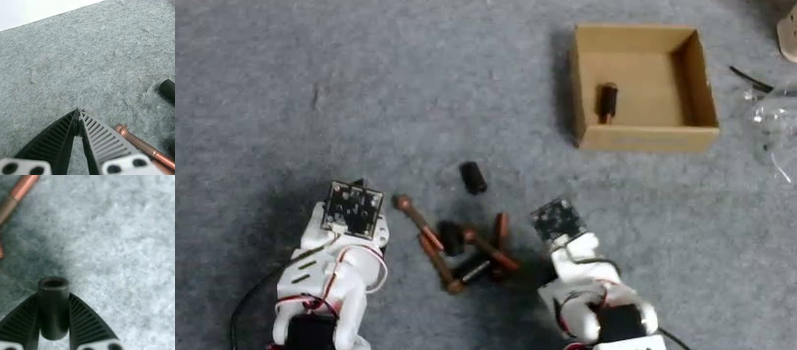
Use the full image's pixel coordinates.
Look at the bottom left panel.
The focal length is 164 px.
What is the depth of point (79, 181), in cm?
12.5
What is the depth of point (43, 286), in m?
0.098
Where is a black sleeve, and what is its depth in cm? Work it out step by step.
Position in the image: (53, 315)
Edges: (53, 276), (53, 340)
Apparent size = 340 - 276 = 64 px
Actual size ≈ 4.0 cm
Distance from the camera = focal length · actual size / apparent size = 164 · 4.0 / 64 = 10.2 cm
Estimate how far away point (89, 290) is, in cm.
12.6
